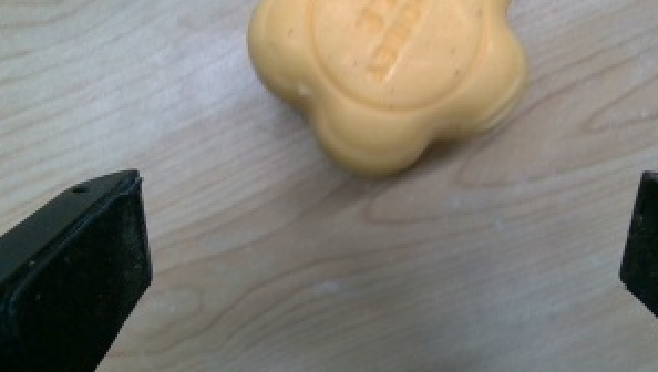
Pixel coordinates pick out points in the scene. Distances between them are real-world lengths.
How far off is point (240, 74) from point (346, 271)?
0.210ft

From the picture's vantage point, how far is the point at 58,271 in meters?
0.07

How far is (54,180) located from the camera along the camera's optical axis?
142 millimetres

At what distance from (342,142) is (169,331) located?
0.272 ft

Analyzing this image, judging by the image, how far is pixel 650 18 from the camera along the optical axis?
0.13 meters

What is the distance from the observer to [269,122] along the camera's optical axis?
13.7cm

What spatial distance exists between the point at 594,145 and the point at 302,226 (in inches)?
3.36

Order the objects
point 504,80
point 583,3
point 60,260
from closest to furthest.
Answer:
point 60,260, point 504,80, point 583,3

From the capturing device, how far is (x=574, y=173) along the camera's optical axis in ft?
0.44

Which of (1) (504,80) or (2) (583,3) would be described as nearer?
(1) (504,80)

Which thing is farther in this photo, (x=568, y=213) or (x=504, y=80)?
(x=568, y=213)

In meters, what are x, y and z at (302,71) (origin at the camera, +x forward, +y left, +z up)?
(0.103, 0.006, 0.025)

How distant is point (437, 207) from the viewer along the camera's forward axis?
13.7 cm

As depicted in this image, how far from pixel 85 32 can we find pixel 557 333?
0.16 metres

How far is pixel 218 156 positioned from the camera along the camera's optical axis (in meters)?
0.14

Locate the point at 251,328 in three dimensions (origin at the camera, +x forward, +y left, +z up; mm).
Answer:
(143, 23, -42)

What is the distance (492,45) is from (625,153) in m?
0.06

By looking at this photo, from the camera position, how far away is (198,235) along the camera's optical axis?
14.1 cm

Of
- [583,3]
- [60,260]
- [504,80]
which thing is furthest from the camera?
[583,3]

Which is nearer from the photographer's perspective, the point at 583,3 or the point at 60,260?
the point at 60,260

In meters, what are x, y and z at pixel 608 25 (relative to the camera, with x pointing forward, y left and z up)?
(0.129, -0.076, 0.044)

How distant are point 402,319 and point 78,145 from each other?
0.11 m

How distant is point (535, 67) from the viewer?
13.2 centimetres
